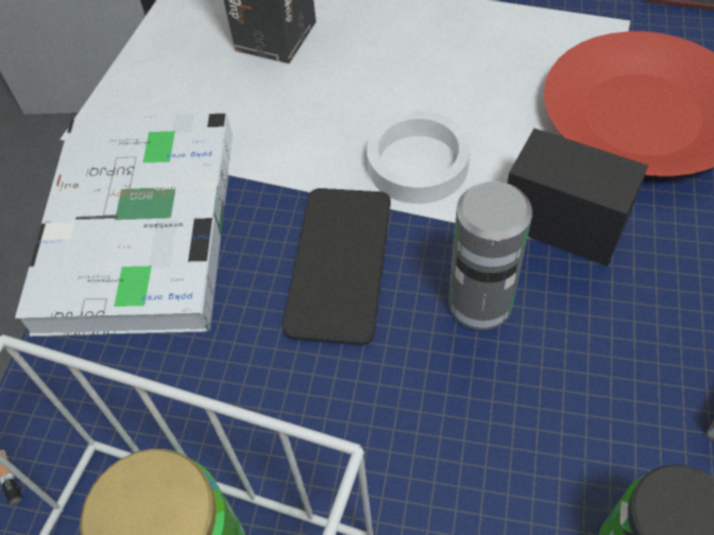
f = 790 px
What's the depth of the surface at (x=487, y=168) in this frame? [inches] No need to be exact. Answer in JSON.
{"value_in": 30}
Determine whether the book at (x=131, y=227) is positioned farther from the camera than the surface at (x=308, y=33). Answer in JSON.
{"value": false}
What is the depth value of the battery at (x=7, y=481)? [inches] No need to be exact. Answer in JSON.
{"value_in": 23}
